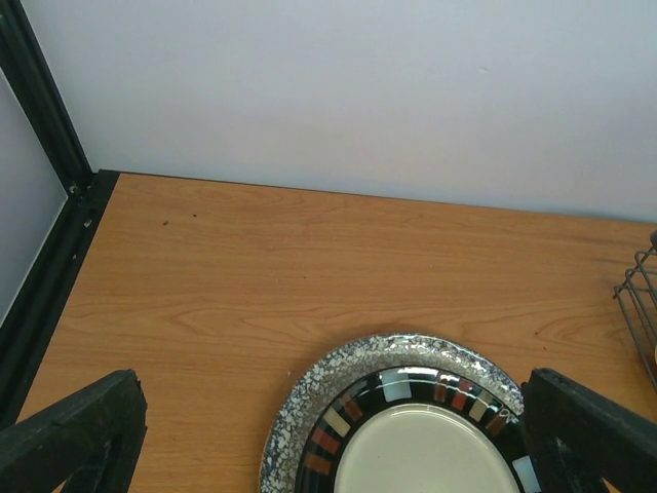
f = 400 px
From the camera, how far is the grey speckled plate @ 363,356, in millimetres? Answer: 390 millimetres.
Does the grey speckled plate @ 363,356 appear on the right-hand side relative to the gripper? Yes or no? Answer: Yes.
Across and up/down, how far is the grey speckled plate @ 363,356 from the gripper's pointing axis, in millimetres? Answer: 34 millimetres to the right / 188 millimetres down.
